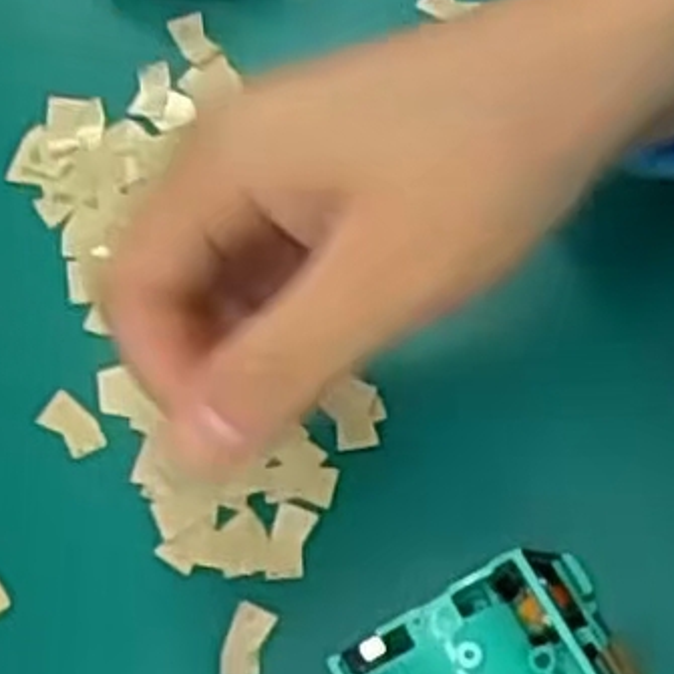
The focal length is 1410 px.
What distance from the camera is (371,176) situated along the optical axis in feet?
0.920

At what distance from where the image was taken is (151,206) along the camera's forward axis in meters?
0.297

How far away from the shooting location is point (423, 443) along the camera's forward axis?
15.78 inches

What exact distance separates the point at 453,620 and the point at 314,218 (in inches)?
4.37

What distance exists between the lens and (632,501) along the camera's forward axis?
407mm

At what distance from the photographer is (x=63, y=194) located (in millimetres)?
435

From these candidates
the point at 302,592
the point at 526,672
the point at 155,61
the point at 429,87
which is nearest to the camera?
the point at 429,87

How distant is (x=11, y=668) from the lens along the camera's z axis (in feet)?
1.264

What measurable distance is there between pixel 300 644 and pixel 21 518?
0.283 feet

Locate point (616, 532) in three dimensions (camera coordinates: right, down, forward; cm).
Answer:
(8.0, 5.6, 40.6)

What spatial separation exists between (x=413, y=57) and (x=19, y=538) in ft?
0.618

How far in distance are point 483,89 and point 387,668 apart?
14.1cm

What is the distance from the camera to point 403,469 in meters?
0.400

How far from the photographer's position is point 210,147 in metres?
0.287

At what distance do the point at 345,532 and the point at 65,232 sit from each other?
0.125 meters

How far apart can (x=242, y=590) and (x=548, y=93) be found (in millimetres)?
169

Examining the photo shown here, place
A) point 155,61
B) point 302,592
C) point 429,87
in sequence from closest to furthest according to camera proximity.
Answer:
1. point 429,87
2. point 302,592
3. point 155,61

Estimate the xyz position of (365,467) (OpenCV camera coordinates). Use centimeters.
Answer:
(0.8, 3.7, 39.9)

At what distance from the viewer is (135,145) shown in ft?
1.446

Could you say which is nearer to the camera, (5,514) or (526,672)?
(526,672)

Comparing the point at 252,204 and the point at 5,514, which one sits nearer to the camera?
the point at 252,204

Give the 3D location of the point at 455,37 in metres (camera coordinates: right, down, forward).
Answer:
(0.025, -0.063, 0.294)
